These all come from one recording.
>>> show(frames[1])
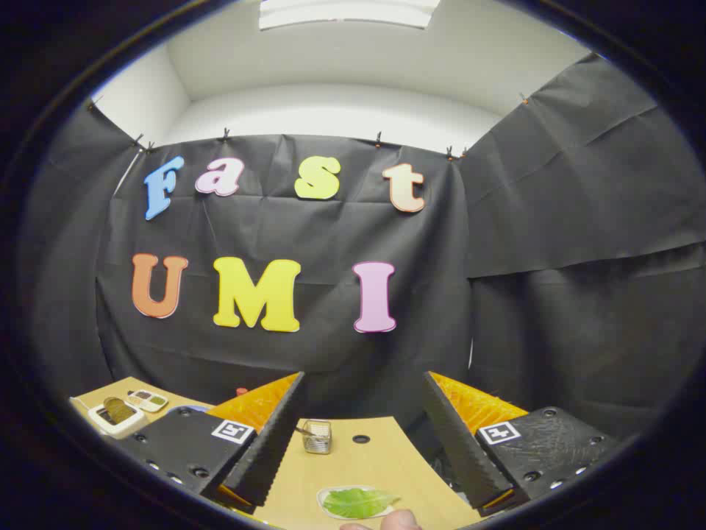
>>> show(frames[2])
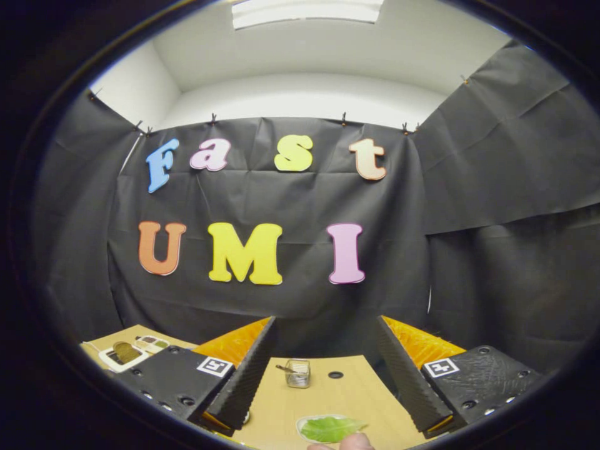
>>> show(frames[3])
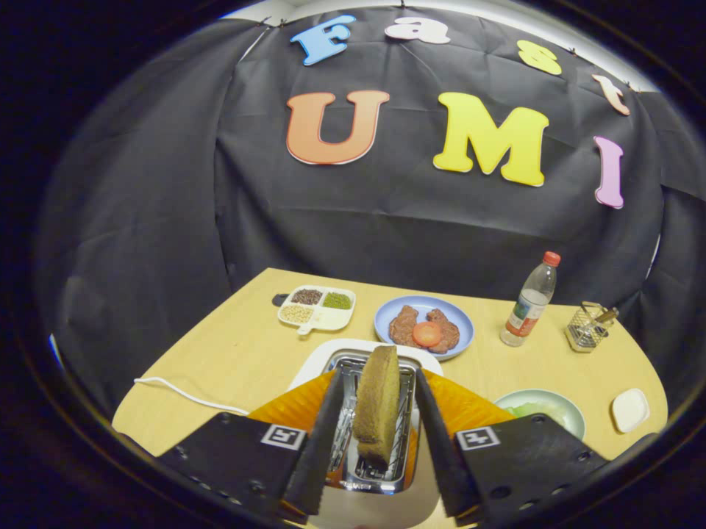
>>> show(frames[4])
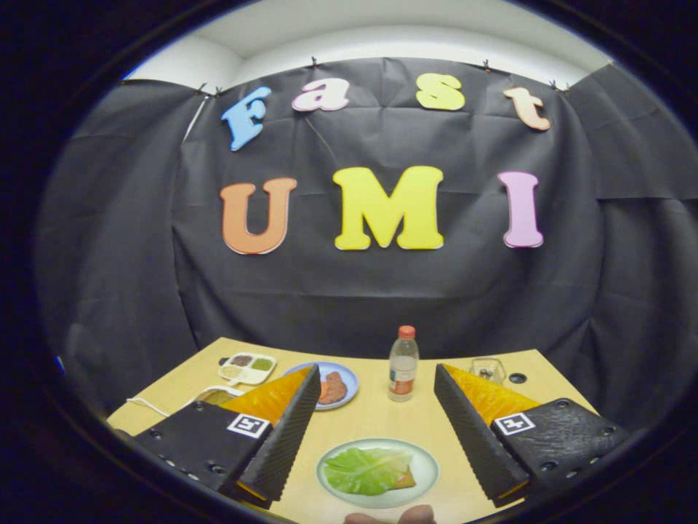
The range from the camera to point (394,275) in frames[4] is 77.5 cm.
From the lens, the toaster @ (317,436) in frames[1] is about 51.0 cm away.
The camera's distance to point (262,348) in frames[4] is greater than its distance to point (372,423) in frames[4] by 34.9 cm.
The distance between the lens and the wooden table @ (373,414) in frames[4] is 41.7 cm.
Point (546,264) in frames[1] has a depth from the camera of 53.4 cm.
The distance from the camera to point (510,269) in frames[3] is 65.5 cm.
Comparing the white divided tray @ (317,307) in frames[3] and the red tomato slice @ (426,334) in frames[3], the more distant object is the white divided tray.
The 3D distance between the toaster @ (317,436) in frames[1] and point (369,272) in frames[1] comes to 69.9 cm.
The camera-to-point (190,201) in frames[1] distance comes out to 88.1 cm.
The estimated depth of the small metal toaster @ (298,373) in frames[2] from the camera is 50.7 cm.
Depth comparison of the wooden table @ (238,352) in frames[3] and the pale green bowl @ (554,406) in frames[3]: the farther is the wooden table.
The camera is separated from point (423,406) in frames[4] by 42.3 cm.
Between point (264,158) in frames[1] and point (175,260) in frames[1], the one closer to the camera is point (175,260) in frames[1].
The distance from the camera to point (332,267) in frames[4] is 81.2 cm.
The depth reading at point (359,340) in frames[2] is 80.4 cm.
